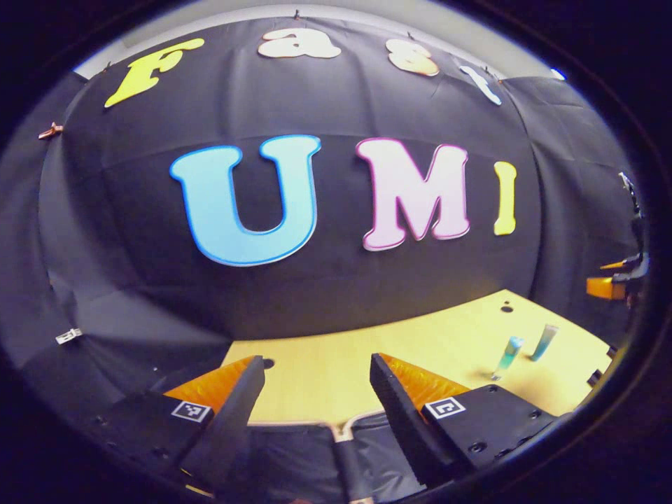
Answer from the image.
- nearer the camera? the spot at x=281, y=97 or the spot at x=372, y=302
Use a full sentence.
- Between the spot at x=281, y=97 and the spot at x=372, y=302, the one that comes first in depth is the spot at x=281, y=97.
- how far away is the spot at x=260, y=353 from the camera in this shot
Measure in centimeters. Use a full sentence.
- In this image, the depth of the spot at x=260, y=353 is roughly 57.6 centimetres.
- Which is nearer to the camera, would you say: the spot at x=427, y=275 or the spot at x=327, y=215? Use a full sentence.
- Of the spot at x=427, y=275 and the spot at x=327, y=215, the one in front from the camera's view is the spot at x=327, y=215.
- Quick check: how far is the spot at x=215, y=180 from the spot at x=427, y=275, in centimeters? Use a full sentence.
- The distance of the spot at x=215, y=180 from the spot at x=427, y=275 is about 61.0 centimetres.
- So is the spot at x=215, y=180 further from the camera than 80 centimetres, would you say? Yes or no?
- no
- Give me the range from the camera to the spot at x=168, y=156. Measure in centimeters. Use a full sentence.
- The distance between the camera and the spot at x=168, y=156 comes out to 35.6 centimetres.
